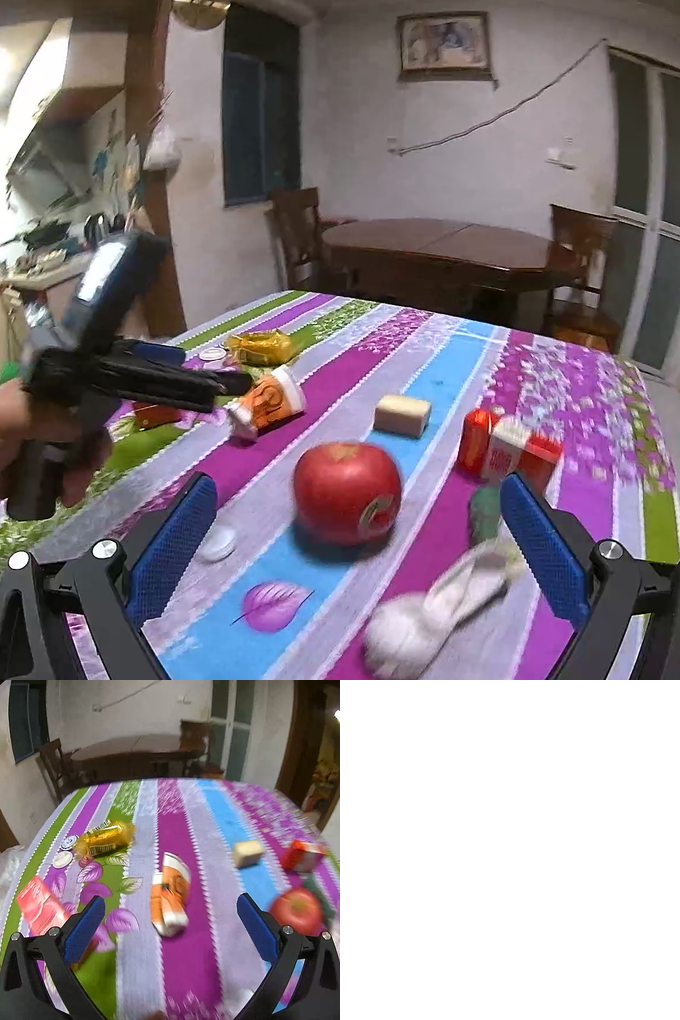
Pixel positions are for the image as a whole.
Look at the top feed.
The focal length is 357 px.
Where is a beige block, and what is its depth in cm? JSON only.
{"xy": [402, 415], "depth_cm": 32.6}
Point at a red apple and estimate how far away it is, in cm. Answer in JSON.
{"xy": [348, 491], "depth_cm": 20.4}
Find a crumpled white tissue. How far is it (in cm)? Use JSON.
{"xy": [429, 609], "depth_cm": 15.4}
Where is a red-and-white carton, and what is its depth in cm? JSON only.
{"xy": [510, 450], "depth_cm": 24.8}
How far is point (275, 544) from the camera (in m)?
0.228
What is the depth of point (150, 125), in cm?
99.7
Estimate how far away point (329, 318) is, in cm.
61.0
